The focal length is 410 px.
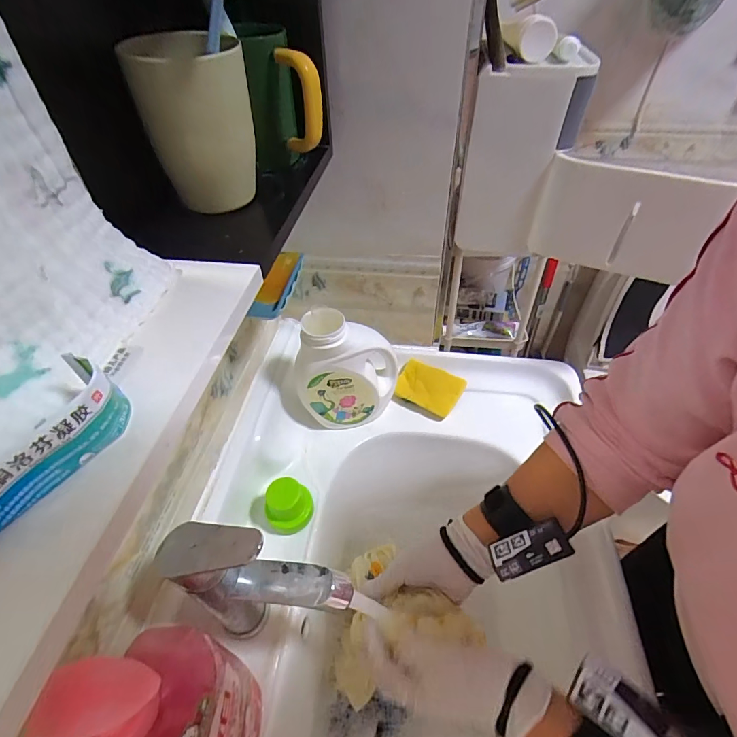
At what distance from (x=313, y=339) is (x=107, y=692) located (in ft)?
1.193

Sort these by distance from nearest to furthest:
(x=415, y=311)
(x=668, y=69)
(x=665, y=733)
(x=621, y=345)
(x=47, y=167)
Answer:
(x=47, y=167), (x=665, y=733), (x=415, y=311), (x=668, y=69), (x=621, y=345)

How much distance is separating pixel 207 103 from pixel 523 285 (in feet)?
3.880

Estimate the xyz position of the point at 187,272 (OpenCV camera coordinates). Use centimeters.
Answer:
(-12.2, -6.5, 27.9)

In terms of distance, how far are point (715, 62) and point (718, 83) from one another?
4.4 cm

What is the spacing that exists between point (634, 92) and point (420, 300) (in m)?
0.770

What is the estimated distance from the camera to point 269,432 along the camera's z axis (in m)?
0.565

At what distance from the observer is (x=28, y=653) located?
0.140 metres

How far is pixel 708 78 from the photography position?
2.856 feet

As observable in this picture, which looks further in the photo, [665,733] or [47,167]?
[665,733]

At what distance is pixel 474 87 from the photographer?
420 mm

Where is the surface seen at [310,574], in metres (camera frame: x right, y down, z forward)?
(-0.051, 0.181, 0.361)

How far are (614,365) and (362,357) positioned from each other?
0.284 metres

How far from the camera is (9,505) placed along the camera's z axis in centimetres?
15.6

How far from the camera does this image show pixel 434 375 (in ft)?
2.120

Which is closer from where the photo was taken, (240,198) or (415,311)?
(240,198)

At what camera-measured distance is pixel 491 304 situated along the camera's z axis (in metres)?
1.063

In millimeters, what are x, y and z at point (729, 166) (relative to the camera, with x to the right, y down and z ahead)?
(861, -483, 985)

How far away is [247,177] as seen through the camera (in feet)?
1.116

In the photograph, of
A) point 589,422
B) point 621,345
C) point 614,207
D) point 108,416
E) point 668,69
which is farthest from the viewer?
point 621,345

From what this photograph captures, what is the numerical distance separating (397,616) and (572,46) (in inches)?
24.09

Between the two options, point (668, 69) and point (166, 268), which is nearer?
point (166, 268)

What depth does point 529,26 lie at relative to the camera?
41.1 cm
